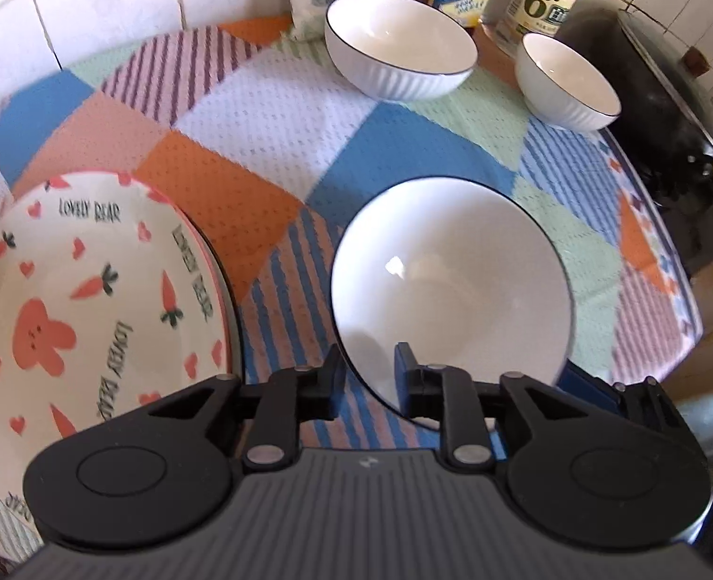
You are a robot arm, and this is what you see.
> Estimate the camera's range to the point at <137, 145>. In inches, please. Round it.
8
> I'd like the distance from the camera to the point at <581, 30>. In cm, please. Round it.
34
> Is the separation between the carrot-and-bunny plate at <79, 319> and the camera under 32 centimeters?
Yes
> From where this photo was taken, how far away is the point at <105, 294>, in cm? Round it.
15
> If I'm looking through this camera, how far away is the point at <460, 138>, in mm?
255
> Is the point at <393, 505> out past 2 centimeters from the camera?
Yes
